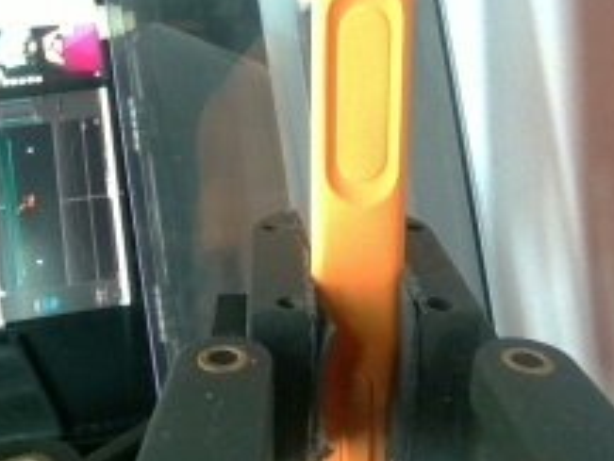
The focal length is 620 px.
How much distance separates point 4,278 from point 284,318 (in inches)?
68.06

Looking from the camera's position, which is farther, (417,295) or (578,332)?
(578,332)

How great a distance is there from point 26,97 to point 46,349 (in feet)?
2.287

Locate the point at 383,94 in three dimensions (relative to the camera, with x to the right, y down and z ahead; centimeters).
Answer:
(1.0, -1.8, 8.3)

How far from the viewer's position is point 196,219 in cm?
16.4

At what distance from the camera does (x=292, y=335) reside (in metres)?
0.079

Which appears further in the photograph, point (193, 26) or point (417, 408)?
point (193, 26)

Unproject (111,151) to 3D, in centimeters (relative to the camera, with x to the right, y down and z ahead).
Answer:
(-53.6, -21.7, 166.0)

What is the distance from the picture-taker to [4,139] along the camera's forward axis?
1.629 meters

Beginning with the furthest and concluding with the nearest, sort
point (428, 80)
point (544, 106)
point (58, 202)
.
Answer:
point (58, 202) → point (428, 80) → point (544, 106)

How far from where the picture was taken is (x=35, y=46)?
64.93 inches

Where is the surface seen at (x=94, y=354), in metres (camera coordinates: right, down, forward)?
(-0.511, 0.300, 1.459)

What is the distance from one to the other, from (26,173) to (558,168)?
5.570 feet

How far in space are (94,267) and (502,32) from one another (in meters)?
1.595

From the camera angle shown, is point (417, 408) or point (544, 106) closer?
point (417, 408)

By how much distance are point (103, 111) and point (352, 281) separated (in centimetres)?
171.0

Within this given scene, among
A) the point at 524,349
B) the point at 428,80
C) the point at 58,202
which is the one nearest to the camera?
the point at 524,349

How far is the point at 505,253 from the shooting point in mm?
179

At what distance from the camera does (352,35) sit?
82 millimetres

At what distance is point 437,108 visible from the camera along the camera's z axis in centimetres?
18.5

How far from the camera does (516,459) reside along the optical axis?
6.2cm

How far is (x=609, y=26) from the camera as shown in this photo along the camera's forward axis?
5.07 inches

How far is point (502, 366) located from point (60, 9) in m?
1.848
